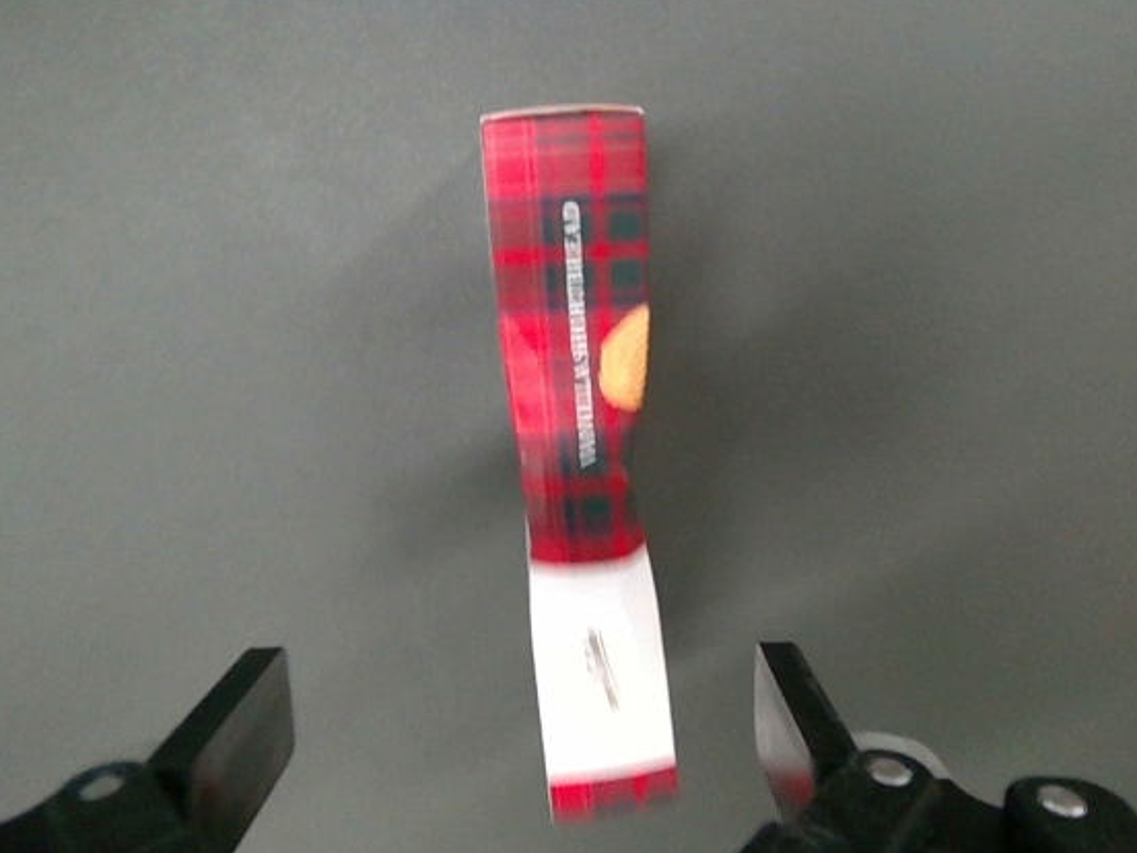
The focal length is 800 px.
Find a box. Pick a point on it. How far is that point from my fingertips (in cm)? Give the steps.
Where the fingertips would meet: at (517, 650), depth: about 16.3 cm
Box: at (575, 406), depth: about 21.6 cm
Ahead = object depth - fingertip depth = 21.6 - 16.3 = 5.3 cm
Right of the fingertips: about 1.2 cm
Down from the fingertips: about -4.9 cm
Distance = sqrt(ahead^2 + right^2 + down^2) = sqrt(5.3^2 + 1.2^2 + (-4.9)^2) = 7.3 cm
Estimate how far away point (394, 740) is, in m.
0.351
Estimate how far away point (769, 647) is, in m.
0.142
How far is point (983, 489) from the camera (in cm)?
34.8
